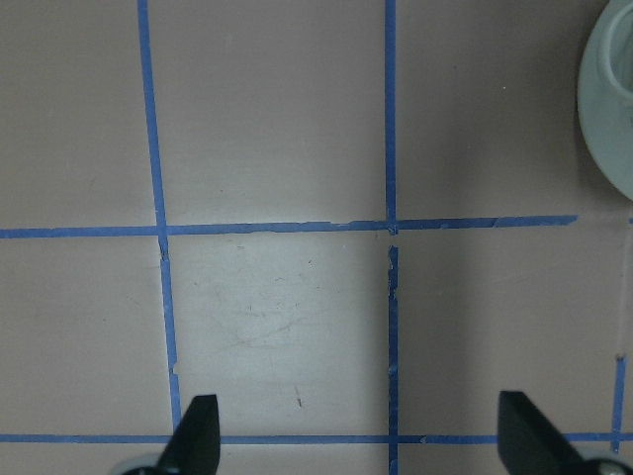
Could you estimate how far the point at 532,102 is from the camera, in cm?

44.1 cm.

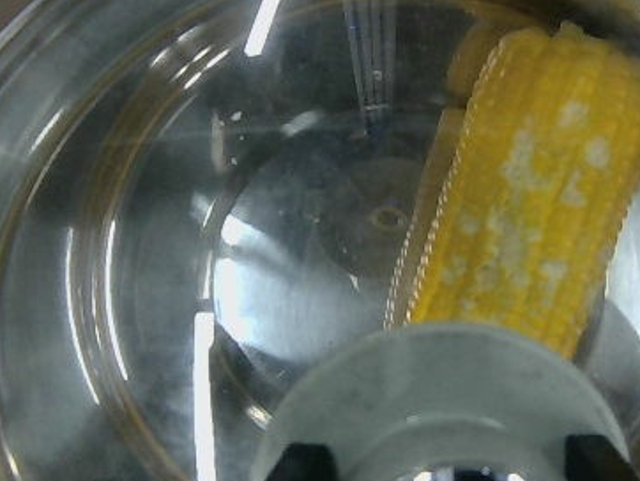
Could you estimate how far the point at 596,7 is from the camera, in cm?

18.6 cm.

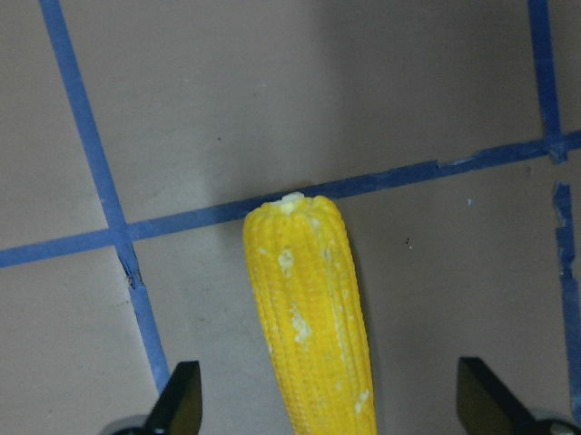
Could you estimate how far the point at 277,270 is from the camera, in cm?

18.4 cm.

